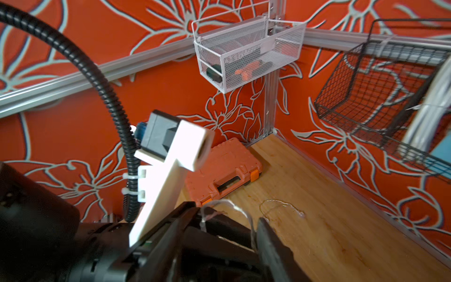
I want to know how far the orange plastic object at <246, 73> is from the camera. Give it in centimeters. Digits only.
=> 37.5
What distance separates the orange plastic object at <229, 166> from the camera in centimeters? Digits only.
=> 57.9
